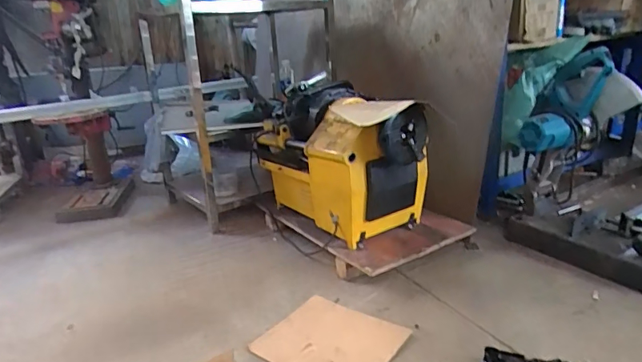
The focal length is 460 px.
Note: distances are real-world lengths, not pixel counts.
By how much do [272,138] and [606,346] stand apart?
1097 millimetres

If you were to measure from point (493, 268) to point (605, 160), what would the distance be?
112.6 centimetres

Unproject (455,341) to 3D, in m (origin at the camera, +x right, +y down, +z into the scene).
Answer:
(0.307, 0.367, 1.061)

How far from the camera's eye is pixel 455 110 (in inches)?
58.36

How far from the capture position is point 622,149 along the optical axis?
211.2 centimetres

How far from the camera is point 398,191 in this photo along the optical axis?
1.379 metres

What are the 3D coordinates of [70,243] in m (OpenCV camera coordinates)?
(-0.958, 0.241, 1.776)

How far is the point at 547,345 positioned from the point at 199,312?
2.878 ft

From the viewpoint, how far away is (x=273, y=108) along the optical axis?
1.630 metres

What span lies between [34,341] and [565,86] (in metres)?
1.650

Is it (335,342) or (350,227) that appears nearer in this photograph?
(335,342)

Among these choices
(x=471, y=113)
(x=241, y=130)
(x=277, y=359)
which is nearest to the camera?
(x=277, y=359)

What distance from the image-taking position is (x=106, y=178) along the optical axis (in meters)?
2.561

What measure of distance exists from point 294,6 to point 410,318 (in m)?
1.394

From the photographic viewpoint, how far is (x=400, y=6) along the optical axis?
1.696 meters

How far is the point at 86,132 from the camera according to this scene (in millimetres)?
1994

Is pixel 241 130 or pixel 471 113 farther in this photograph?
pixel 241 130

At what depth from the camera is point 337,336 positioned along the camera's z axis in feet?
3.653

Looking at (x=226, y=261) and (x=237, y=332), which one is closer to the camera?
(x=237, y=332)

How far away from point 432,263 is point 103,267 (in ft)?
3.695

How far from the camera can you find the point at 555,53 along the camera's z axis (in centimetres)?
168.9

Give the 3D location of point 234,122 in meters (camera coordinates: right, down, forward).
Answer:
(-0.322, -0.215, 1.720)

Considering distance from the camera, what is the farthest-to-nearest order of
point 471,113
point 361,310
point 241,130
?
1. point 241,130
2. point 471,113
3. point 361,310
